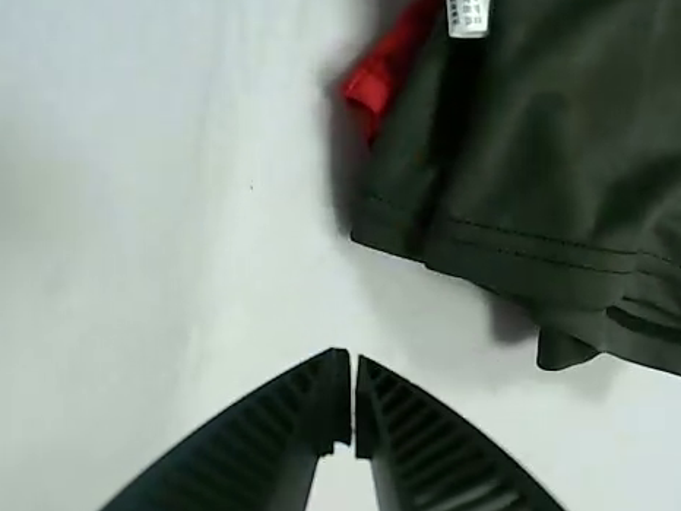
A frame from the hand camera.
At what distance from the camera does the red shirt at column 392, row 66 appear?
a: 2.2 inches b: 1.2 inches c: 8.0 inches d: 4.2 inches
c
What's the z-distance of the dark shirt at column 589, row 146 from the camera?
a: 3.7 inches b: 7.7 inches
b
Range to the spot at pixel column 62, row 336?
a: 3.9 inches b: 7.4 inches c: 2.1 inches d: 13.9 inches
b
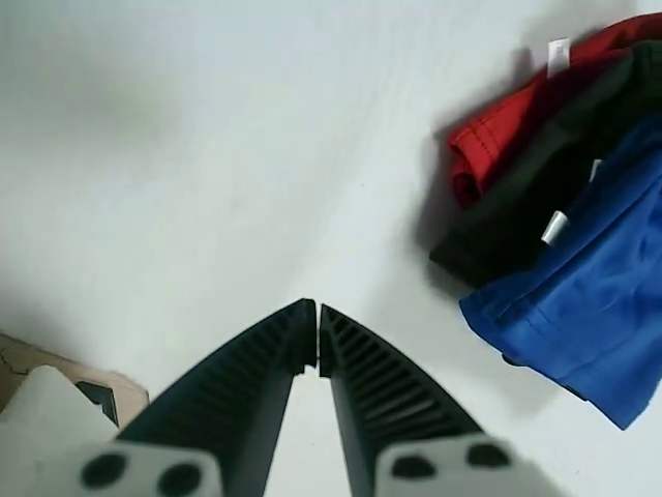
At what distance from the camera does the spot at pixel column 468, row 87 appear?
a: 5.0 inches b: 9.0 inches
b
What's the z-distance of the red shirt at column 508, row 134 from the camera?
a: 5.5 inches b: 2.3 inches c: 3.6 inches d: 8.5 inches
d
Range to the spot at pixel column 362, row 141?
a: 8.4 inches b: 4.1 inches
a
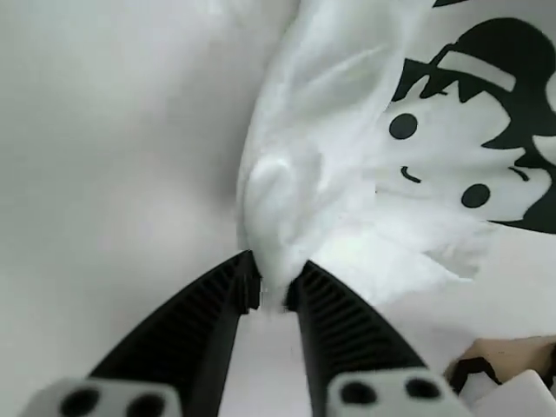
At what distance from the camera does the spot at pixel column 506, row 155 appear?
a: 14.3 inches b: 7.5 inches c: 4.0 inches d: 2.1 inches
b
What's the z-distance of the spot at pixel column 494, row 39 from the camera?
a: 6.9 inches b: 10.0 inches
a
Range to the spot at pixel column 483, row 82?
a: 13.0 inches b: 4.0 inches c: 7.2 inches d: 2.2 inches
c
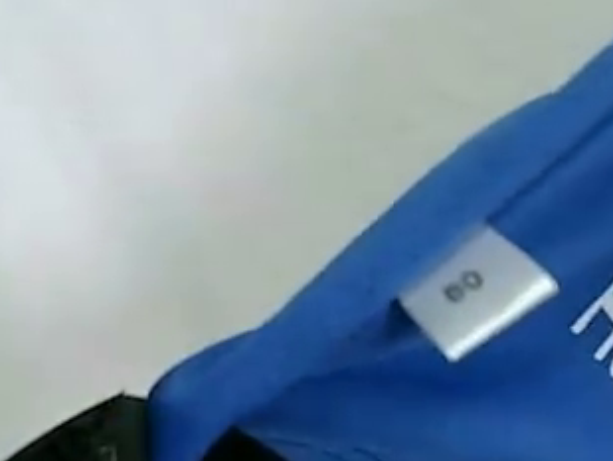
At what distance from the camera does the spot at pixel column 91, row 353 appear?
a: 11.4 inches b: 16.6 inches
a
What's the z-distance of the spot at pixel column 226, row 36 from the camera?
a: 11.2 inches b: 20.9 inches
a
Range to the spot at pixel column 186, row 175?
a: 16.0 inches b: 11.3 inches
b
